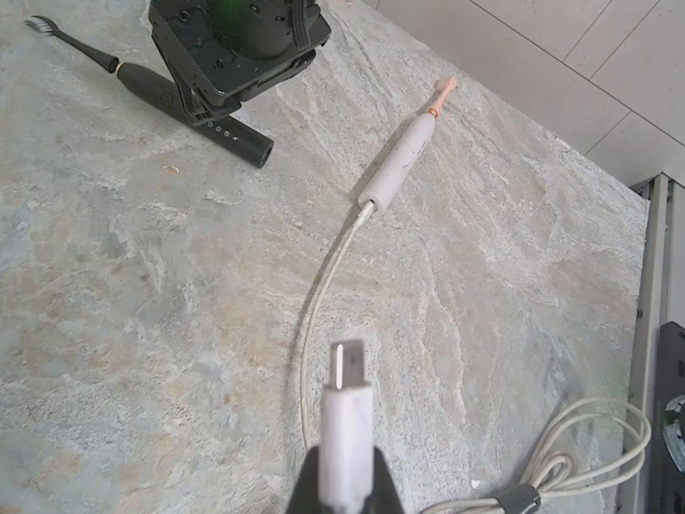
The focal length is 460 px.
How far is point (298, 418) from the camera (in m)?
0.284
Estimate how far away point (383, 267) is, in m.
0.362
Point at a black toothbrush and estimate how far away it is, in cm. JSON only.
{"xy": [234, 134], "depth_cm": 35.7}
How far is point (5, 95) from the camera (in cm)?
33.5
